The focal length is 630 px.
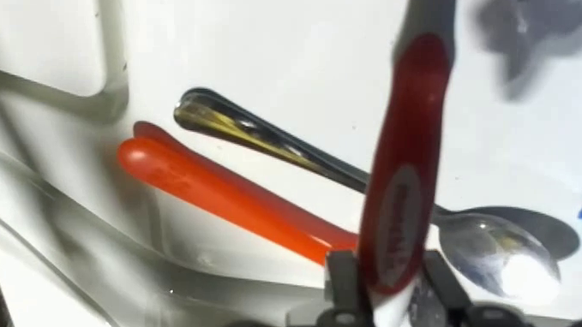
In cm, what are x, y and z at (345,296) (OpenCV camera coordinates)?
(1.2, 3.0, 13.9)

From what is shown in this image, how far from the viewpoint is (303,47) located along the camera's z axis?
0.709 feet

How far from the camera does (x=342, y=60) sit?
0.719 feet

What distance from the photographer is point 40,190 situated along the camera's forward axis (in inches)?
13.51

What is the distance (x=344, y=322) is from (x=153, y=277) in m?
0.228

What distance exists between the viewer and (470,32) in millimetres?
208

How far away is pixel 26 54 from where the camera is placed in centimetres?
27.1

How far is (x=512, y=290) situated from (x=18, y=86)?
0.816ft

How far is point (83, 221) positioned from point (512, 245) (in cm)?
21.7

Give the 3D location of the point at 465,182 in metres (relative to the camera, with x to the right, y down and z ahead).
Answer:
(0.071, 0.008, 0.259)

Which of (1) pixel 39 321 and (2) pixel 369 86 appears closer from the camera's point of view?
(2) pixel 369 86

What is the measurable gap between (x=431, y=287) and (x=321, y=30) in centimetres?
9.8

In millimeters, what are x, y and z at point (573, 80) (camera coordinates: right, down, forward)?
(96, -28, 220)

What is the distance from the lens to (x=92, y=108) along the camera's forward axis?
0.883 feet

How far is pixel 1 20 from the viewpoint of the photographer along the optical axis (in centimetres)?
26.6

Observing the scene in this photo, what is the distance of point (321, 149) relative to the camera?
25.0 centimetres

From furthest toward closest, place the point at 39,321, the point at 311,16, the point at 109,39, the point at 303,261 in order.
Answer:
the point at 39,321
the point at 303,261
the point at 109,39
the point at 311,16

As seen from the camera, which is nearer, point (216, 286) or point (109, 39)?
point (109, 39)

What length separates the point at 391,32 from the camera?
0.210 m

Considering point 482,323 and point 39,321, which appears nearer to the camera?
point 482,323

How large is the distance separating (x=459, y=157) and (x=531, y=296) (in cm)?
9.2

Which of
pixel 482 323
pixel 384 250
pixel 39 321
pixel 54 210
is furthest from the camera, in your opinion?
pixel 39 321

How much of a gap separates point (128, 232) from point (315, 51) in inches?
6.18
